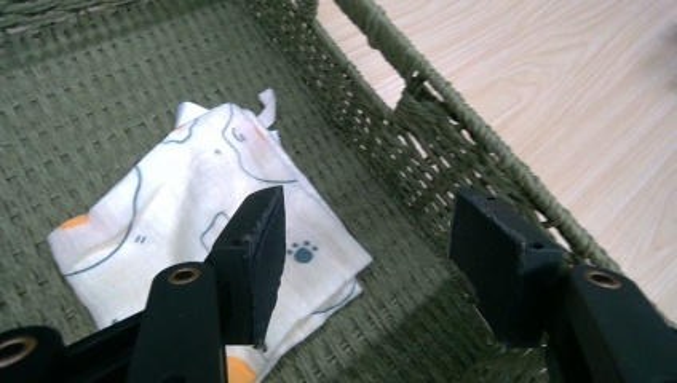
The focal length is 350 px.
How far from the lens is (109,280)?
193mm

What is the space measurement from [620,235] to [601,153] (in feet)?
0.249

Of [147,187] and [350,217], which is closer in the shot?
[147,187]

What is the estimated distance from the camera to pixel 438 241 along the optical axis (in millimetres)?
231

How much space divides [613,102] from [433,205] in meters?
0.261

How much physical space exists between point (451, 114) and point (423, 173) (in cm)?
5.0

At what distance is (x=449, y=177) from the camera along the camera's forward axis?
183 mm

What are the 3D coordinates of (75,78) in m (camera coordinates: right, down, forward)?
(-0.195, -0.084, 0.255)

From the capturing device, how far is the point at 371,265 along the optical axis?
0.765ft

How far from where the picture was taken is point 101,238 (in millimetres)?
195

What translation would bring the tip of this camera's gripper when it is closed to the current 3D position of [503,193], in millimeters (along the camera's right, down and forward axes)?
(63, -7, 39)

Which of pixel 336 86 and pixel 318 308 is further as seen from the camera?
pixel 336 86

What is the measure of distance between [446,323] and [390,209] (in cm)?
8.3

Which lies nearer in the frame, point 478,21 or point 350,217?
point 350,217

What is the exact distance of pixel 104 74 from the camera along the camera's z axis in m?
0.260

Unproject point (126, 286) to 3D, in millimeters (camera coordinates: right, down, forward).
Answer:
(-120, 54, 195)

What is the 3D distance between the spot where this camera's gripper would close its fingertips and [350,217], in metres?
0.130

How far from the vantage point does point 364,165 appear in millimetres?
259

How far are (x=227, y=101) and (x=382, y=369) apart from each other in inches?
8.54

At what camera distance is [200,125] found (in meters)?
0.230

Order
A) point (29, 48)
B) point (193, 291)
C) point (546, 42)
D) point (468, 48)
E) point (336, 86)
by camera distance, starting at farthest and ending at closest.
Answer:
point (546, 42)
point (468, 48)
point (29, 48)
point (336, 86)
point (193, 291)

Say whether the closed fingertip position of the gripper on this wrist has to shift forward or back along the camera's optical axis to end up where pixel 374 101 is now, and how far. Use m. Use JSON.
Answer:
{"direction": "forward", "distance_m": 0.091}

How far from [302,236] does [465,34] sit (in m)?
0.267

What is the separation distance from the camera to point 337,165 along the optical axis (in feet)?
0.845

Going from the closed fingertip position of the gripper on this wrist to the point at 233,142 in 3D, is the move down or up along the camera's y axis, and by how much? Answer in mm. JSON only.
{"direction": "up", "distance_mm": 40}

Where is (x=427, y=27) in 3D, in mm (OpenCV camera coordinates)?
(86, -159, 335)

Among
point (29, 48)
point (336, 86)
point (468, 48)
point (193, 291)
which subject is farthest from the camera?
point (468, 48)
